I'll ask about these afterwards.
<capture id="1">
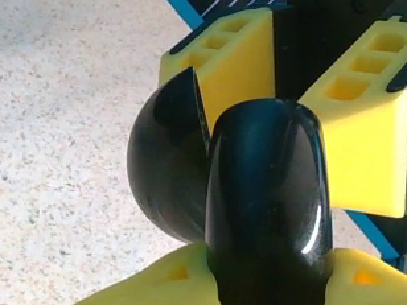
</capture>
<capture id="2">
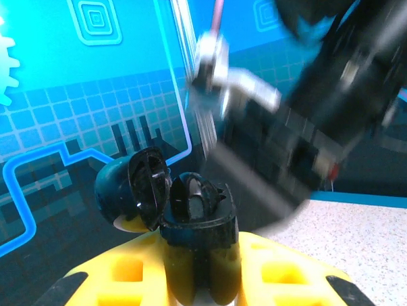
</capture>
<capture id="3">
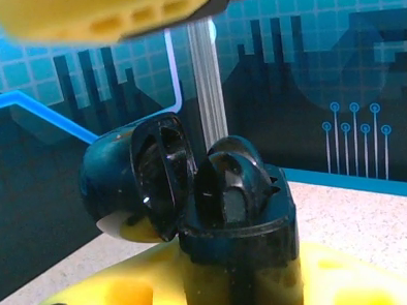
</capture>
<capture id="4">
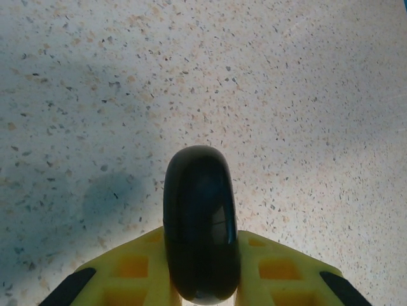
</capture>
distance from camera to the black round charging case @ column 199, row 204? 63 mm.
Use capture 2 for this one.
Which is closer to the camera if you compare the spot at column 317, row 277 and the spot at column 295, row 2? The spot at column 317, row 277.
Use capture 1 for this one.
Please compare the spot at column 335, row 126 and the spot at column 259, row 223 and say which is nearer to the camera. The spot at column 259, row 223.
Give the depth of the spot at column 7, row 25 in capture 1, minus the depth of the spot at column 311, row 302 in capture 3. 410 mm.
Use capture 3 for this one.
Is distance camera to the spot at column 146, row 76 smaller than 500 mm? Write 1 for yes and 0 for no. 0
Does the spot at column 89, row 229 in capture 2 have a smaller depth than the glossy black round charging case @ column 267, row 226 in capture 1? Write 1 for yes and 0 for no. 0
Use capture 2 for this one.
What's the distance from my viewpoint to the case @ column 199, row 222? 64 mm.
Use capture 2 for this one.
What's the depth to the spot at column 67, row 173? 535 mm.
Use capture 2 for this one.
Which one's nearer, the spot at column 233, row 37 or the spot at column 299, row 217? The spot at column 299, row 217.
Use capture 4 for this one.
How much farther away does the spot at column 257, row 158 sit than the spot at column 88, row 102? 61 mm.
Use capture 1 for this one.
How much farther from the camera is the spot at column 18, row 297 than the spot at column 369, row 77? 222 mm.
